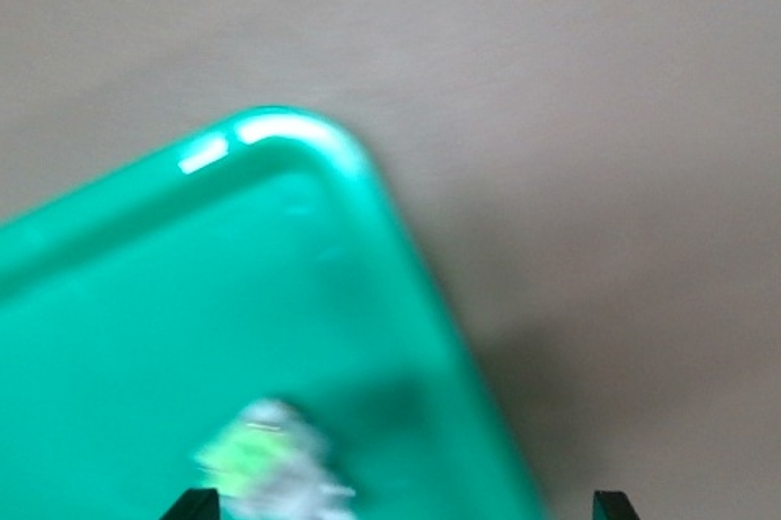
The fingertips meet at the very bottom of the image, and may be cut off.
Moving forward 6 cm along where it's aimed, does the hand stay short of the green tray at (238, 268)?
Yes.

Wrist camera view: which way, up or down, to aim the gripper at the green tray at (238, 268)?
up

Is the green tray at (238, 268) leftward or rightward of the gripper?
left

